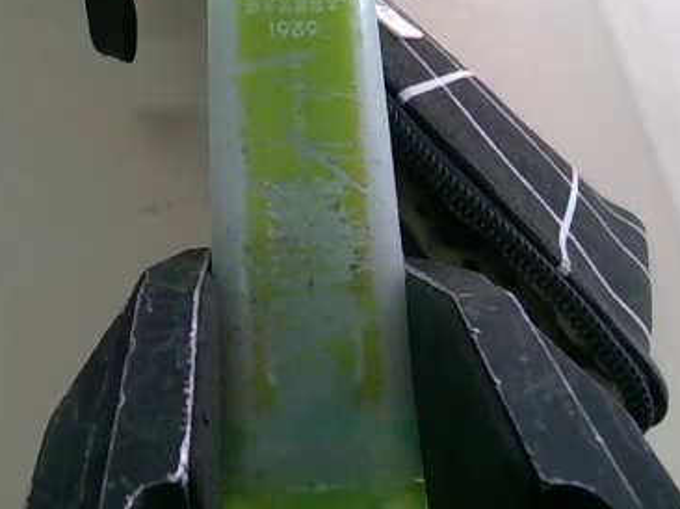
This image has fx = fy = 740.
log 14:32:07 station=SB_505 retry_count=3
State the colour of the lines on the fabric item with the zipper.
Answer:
The lines on it are white.
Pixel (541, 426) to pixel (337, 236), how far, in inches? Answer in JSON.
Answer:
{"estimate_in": 1.4}
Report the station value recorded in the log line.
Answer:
SB_505
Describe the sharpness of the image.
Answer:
Slightly soft and grainy
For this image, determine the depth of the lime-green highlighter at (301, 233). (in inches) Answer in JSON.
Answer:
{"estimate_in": 3.6}
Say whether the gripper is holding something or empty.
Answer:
The gripper is holding an object between its jaws.
